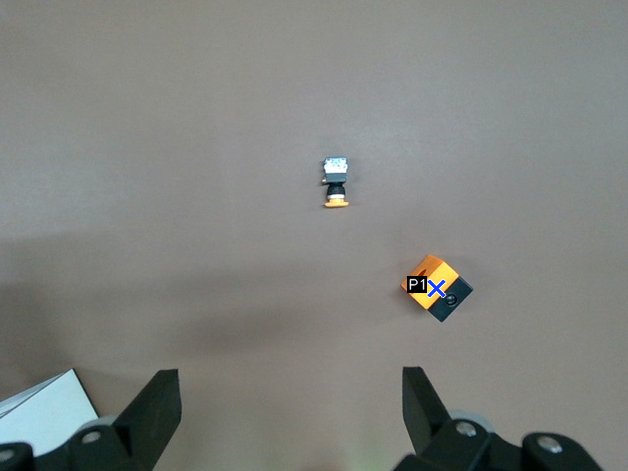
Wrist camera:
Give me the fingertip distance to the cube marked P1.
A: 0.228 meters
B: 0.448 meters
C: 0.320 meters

B: 0.448 meters

